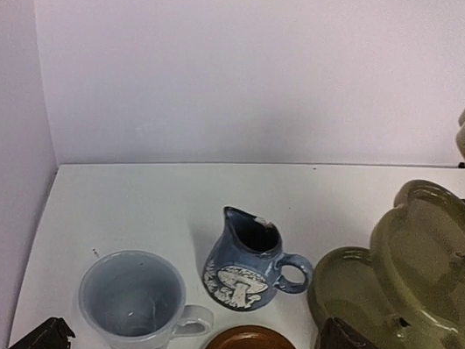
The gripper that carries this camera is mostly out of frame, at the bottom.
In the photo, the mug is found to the left of the gripper.
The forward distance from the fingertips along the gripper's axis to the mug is 14.0 centimeters.
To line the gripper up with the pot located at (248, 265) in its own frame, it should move 5.2 centimeters right and 10.8 centimeters down.
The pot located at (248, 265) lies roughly 20.5 centimeters from the fingertips.
